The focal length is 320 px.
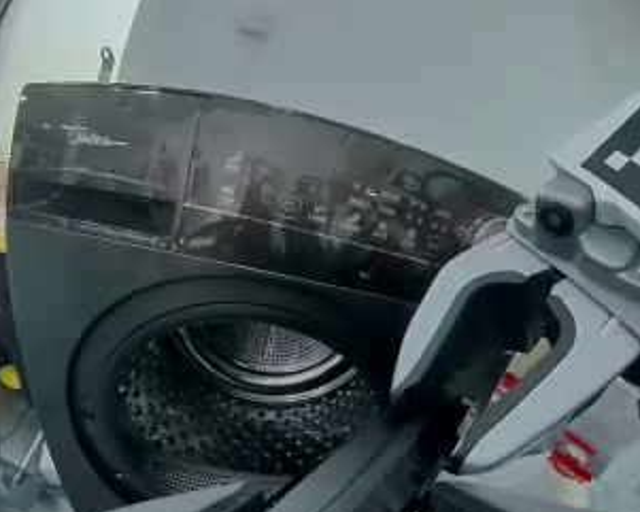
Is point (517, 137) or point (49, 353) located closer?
point (49, 353)

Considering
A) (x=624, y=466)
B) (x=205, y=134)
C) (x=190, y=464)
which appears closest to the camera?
(x=205, y=134)

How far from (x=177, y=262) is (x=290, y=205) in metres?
0.111

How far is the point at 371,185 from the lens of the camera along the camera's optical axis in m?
0.273

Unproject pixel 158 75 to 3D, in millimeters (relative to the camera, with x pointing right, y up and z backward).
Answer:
(-477, 557, -899)

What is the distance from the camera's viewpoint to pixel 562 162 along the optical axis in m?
0.152

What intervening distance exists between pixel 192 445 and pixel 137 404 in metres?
0.109

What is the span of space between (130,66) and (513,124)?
1225mm

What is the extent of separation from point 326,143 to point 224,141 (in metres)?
0.082

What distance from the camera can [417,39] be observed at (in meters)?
0.933

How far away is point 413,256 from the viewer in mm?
287

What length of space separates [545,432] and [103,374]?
423mm

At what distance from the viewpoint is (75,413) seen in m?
0.324

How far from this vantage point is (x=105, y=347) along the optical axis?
311mm

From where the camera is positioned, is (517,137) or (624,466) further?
(517,137)

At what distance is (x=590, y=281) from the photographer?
0.132m

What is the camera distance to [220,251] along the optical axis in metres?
0.278

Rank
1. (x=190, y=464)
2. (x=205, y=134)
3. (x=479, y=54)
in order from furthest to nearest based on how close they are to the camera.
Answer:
1. (x=479, y=54)
2. (x=190, y=464)
3. (x=205, y=134)

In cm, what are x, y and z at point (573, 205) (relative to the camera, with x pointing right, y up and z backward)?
(12.3, 3.1, -13.6)

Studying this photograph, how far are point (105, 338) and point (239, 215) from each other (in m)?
0.205

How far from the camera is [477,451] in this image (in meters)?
0.108

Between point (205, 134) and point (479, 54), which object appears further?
point (479, 54)

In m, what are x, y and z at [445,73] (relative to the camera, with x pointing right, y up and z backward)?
(0.384, 0.598, -0.962)
